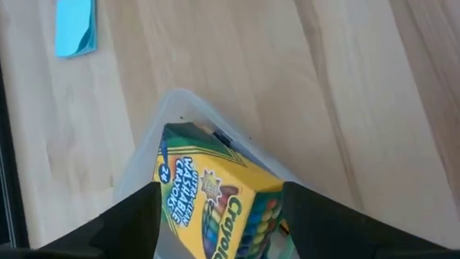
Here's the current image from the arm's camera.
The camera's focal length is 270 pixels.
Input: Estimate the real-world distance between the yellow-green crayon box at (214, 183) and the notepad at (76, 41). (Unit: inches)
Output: The distance is about 10.6 inches.
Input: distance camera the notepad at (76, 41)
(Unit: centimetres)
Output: Its depth is about 32.3 centimetres.
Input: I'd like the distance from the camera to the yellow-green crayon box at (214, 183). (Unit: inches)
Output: 6.5 inches or so.
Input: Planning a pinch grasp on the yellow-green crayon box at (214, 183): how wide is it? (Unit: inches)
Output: Best guess: 3.8 inches.
